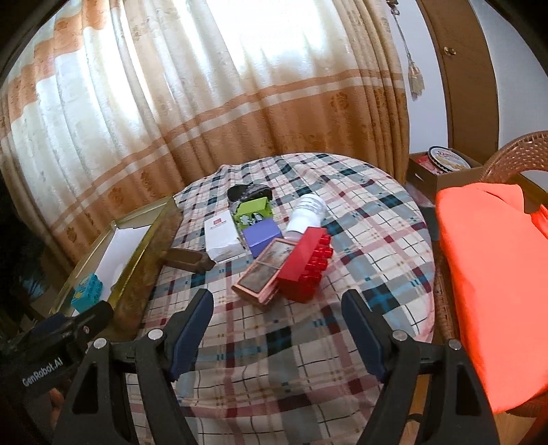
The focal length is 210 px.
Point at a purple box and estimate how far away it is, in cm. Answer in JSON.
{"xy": [262, 234], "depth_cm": 23.0}
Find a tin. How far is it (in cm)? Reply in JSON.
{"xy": [442, 164], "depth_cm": 68.7}
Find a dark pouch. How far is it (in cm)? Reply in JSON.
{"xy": [248, 192], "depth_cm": 31.1}
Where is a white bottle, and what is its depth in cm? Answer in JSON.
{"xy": [305, 212], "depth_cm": 21.4}
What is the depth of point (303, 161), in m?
0.402
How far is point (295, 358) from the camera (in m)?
0.122
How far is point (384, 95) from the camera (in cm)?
58.5
